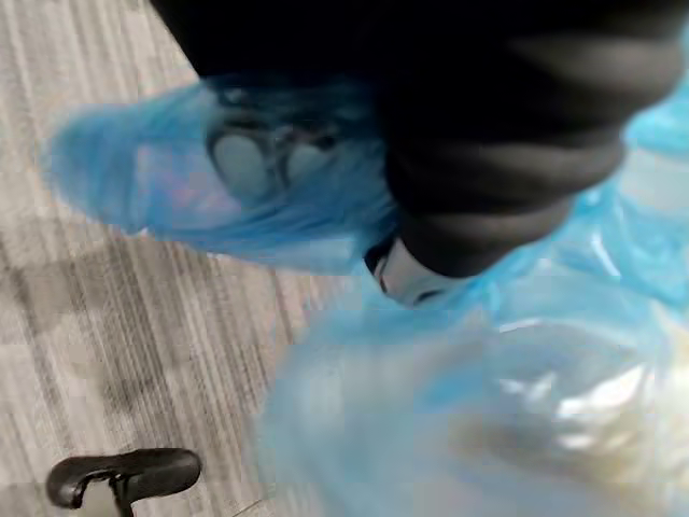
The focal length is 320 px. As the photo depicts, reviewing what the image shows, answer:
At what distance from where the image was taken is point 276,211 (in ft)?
0.284

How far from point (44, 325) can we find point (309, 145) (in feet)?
1.961

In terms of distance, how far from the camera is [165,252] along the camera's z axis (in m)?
0.541

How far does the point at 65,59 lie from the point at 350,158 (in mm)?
658

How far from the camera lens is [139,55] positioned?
1.740 ft

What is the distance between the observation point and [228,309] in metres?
0.584

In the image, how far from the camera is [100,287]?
499 millimetres

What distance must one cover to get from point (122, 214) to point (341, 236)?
7.5 centimetres

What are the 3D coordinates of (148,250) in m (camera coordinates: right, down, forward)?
(-0.336, -0.028, 0.529)

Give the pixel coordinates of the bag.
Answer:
(474, 421)

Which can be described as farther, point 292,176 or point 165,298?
point 165,298

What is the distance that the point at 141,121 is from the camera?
0.088 m

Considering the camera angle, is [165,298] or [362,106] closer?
[362,106]

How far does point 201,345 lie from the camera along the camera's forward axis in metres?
0.561

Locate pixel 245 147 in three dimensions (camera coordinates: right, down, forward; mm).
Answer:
(-25, -28, 75)

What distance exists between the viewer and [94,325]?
49.4cm

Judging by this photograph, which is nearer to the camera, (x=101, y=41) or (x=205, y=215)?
(x=205, y=215)

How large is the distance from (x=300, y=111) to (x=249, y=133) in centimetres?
1.4
